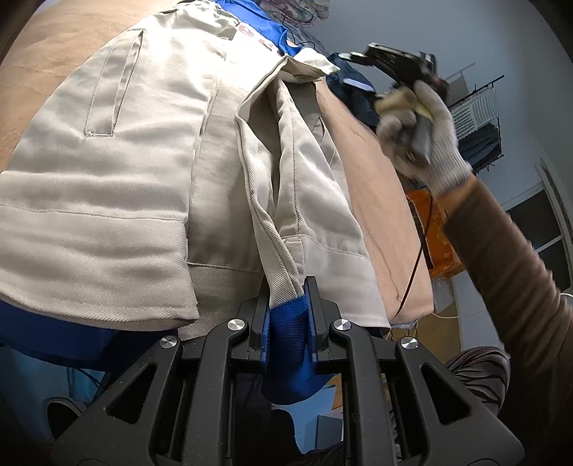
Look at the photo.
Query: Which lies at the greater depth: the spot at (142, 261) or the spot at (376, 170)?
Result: The spot at (376, 170) is farther.
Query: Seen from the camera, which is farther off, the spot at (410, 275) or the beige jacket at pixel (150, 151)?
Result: The spot at (410, 275) is further away.
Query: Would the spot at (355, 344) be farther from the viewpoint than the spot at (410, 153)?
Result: no
